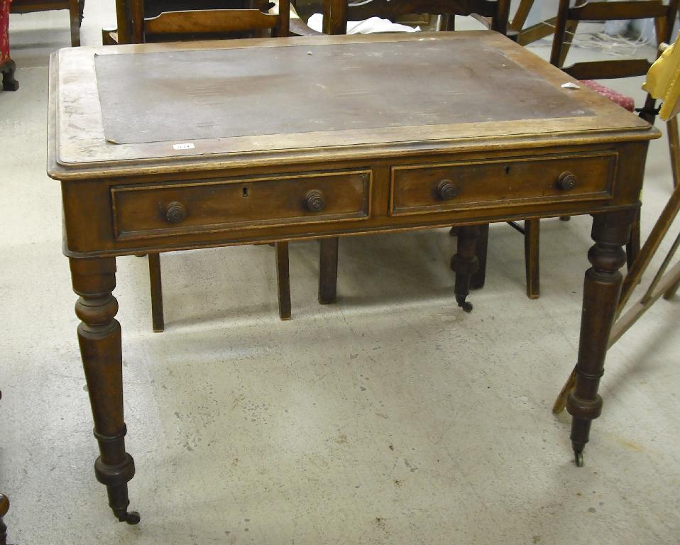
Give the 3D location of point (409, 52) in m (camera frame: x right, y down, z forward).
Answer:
(0.19, -0.60, 2.36)

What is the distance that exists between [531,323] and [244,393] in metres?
0.98

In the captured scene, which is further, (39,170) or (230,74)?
(39,170)

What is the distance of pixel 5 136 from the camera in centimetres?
412

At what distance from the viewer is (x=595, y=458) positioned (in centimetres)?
227

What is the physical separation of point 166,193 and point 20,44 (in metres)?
4.39

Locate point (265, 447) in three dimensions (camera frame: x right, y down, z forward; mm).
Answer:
(-197, 460, 2268)

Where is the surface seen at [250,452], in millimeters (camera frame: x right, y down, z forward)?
(-234, 469, 2250)

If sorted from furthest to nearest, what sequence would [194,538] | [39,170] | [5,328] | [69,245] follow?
[39,170] > [5,328] > [194,538] > [69,245]

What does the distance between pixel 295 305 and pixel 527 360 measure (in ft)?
2.56

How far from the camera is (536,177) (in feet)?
6.10

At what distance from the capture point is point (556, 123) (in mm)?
1862

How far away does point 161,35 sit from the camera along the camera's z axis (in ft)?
9.59

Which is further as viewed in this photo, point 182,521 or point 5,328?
point 5,328

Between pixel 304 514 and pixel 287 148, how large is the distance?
896 millimetres

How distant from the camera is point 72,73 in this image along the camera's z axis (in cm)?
208

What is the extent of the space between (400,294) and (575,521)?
109 centimetres

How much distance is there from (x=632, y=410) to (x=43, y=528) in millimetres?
1597

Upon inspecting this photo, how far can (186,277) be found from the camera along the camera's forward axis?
9.96 feet

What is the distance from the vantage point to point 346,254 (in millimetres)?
3227

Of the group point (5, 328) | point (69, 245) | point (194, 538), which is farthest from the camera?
point (5, 328)

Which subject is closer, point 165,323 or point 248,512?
point 248,512

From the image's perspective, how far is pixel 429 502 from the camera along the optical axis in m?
2.11
